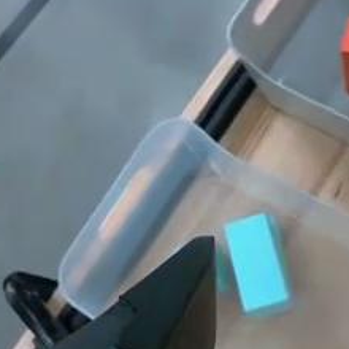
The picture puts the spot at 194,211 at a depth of 405 mm.
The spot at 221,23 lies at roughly 1537 mm from the camera.
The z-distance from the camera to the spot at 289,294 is 316 mm.
